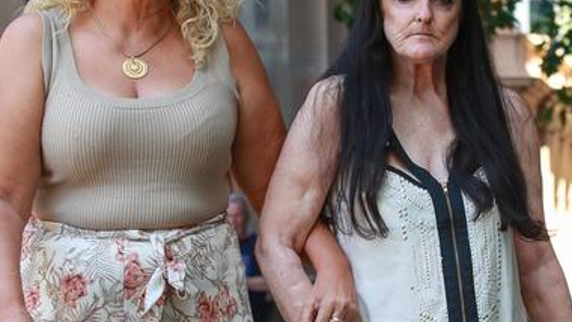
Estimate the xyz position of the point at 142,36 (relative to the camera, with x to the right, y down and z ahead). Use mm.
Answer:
(-328, -283, 5341)

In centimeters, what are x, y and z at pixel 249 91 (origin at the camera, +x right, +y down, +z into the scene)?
(-9, -16, 541)

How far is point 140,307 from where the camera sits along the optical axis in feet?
16.9

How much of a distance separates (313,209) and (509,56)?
50.4m

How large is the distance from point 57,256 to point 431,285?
32.6 inches

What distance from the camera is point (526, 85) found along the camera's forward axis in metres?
53.9

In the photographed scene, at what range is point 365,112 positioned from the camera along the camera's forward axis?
17.4 ft

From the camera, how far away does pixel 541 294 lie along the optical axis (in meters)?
5.54

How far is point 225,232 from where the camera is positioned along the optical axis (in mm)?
5287

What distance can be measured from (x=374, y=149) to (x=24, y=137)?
78cm

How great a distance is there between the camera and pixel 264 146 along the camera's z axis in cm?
546

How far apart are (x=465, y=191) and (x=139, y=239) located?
74cm

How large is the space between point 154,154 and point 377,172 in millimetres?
503

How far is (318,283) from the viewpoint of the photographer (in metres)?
5.18

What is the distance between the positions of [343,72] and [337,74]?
1.0 inches

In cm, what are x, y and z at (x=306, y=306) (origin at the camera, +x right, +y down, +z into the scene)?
(5, 32, 522)

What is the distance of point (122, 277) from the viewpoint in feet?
16.9

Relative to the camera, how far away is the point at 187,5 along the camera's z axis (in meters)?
5.40
